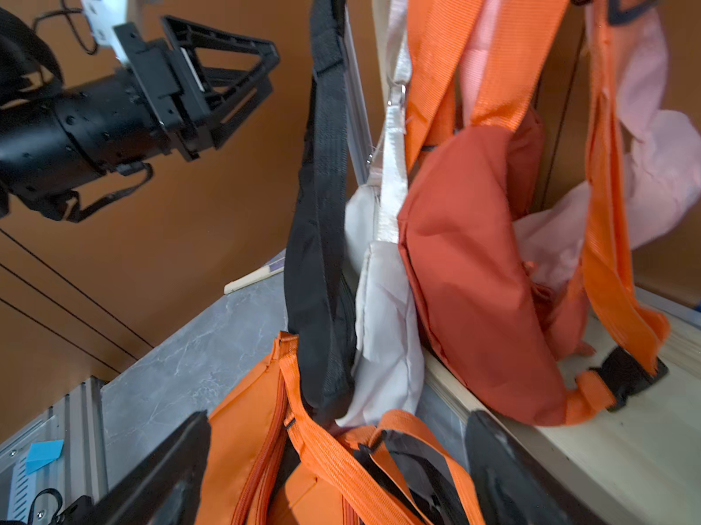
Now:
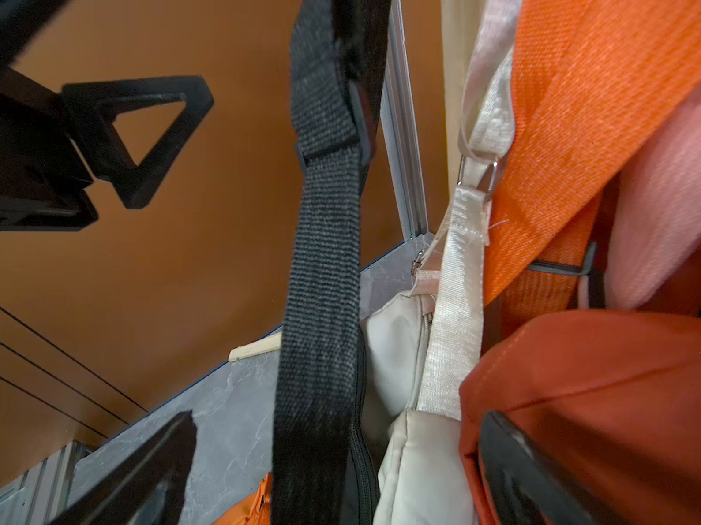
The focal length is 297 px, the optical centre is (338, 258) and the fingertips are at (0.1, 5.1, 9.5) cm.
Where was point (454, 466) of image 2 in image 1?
[397, 262]
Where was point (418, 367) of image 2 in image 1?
[375, 224]
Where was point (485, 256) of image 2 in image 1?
[404, 141]
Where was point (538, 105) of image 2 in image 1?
[419, 52]
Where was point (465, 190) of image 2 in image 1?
[392, 106]
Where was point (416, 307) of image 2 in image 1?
[371, 192]
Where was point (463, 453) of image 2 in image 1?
[400, 246]
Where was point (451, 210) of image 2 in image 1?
[387, 121]
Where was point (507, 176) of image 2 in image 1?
[410, 92]
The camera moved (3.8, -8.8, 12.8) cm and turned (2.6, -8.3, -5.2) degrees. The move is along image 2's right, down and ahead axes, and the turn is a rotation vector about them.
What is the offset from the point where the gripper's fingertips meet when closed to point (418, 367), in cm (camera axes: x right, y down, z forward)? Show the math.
Same point in image 1: (375, 224)
Lens distortion: small, but non-square pixels can throw off triangulation
Estimated depth ~ 22.0 cm
Right of the camera ~ 5.9 cm
Down from the camera ~ 7.5 cm
From the fingertips = (right, down, depth) - fingertips = (5.9, 7.5, 22.0) - (0.1, 5.1, 9.5) = (5.8, 2.4, 12.5) cm
Between the fingers? no
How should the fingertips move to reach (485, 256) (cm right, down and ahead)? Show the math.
Same point in image 1: (404, 141)
Lens distortion: small, but non-square pixels can throw off triangulation
Estimated depth ~ 16.9 cm
Right of the camera = (x - centre x) * depth / focal length = (485 - 338) * 16.9 / 297 = 8.4 cm
Down from the camera = (y - centre y) * depth / focal length = (256 - 258) * 16.9 / 297 = -0.1 cm
From the fingertips = (right, down, depth) - fingertips = (8.4, -0.1, 16.9) - (0.1, 5.1, 9.5) = (8.3, -5.2, 7.4) cm
Between the fingers? no
